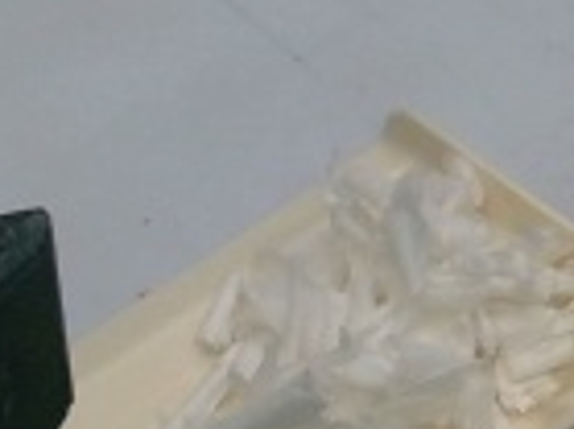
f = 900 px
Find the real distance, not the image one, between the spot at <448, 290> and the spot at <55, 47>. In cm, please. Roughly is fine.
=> ~19 centimeters.
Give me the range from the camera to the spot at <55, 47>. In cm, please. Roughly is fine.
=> ~32 centimeters.
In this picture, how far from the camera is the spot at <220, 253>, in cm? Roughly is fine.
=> ~24 centimeters.
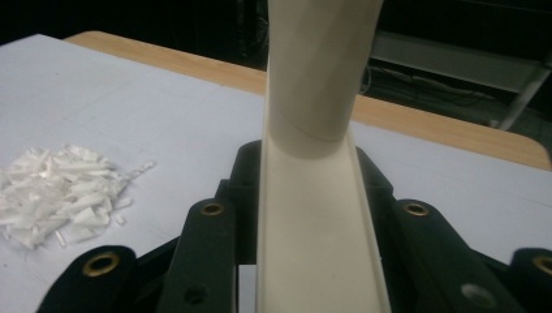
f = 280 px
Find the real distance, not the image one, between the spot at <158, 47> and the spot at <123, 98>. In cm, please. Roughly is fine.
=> ~21 centimeters.
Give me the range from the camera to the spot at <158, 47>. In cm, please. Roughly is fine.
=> ~52 centimeters.
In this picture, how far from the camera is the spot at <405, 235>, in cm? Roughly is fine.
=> ~6 centimeters.
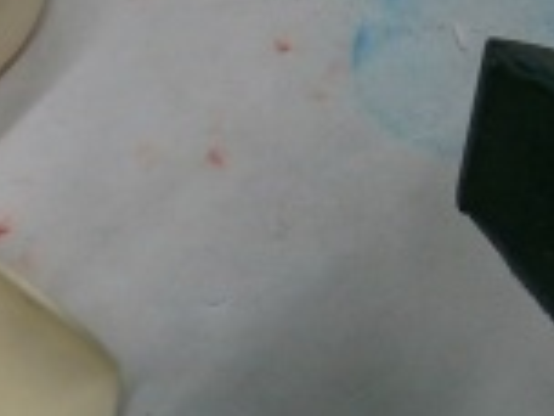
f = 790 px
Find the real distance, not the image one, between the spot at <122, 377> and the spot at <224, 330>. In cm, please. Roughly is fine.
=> ~2 centimeters.
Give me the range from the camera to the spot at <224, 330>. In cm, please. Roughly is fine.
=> ~13 centimeters.
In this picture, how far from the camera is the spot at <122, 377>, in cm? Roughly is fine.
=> ~13 centimeters.
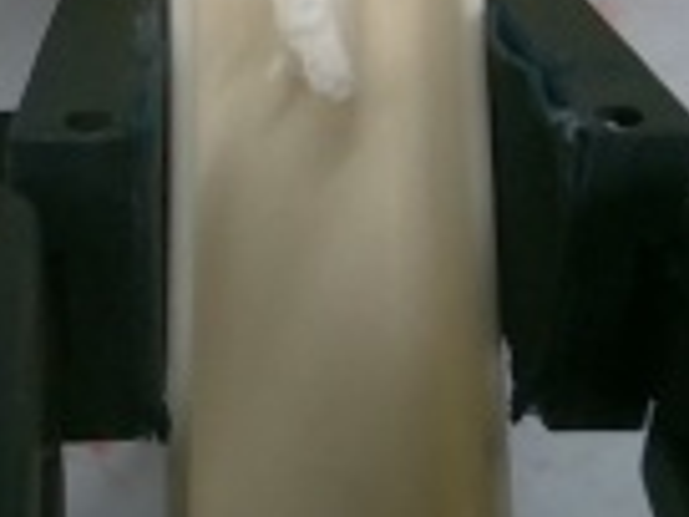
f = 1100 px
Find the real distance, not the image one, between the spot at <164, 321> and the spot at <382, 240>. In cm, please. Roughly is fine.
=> ~2 centimeters.
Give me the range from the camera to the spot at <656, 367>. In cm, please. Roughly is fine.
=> ~8 centimeters.
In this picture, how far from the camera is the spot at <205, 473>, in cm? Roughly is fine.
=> ~9 centimeters.
